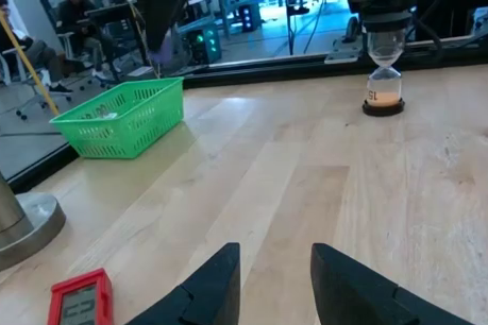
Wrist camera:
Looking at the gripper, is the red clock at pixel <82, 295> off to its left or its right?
It's left for the red clock at pixel <82, 295>.
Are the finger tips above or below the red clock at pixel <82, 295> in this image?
The finger tips appear above the red clock at pixel <82, 295> in the image.
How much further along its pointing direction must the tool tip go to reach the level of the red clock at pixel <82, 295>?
Around 83mm to go.
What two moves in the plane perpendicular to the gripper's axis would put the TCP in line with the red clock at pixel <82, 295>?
It's 110mm to the left and 77mm down in the gripper's frame.
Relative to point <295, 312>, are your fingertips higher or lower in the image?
The fingertips are higher in the image.
